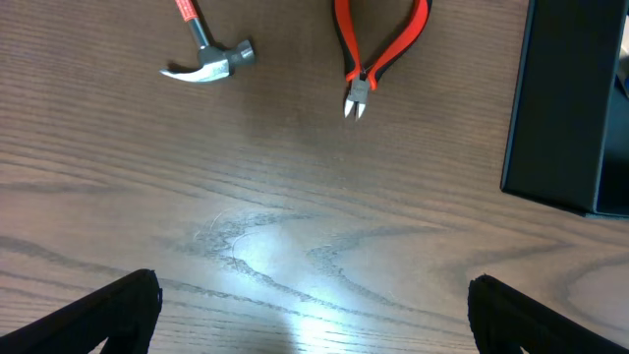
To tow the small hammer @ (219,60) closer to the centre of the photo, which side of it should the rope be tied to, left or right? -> right
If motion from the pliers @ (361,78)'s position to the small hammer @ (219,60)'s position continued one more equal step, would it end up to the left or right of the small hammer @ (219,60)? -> left
